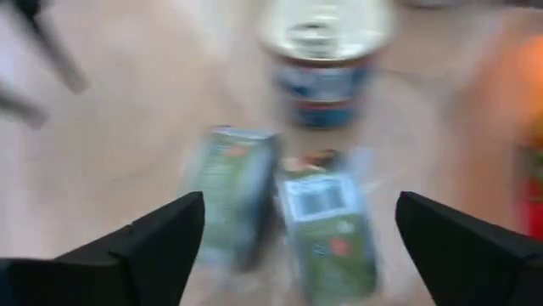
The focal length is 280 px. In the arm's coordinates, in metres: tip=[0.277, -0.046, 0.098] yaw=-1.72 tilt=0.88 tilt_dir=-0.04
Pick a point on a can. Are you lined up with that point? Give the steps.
Can: at (325, 35)
Spot straight below the gripper: (305, 249)
Error right in the image ≈ 0.022 m
Error up in the image ≈ 0.111 m
Image right, in the arm's axes = (cos(yaw), sin(yaw)) = (cos(-1.72), sin(-1.72)) = (-0.149, -0.989)
Image up, in the arm's axes = (-sin(yaw), cos(yaw)) = (0.989, -0.149)
Move = error right × image right + error up × image up = 0.022 × (-0.149, -0.989) + 0.111 × (0.989, -0.149) = (0.107, -0.038) m
Target = tip + move = (0.277, -0.046) + (0.107, -0.038) = (0.384, -0.084) m
Distance to move = √(0.107² + (-0.038)²) = 0.114 m
Lined up (within 0.02 m)? 0.114 ≥ 0.02, so no
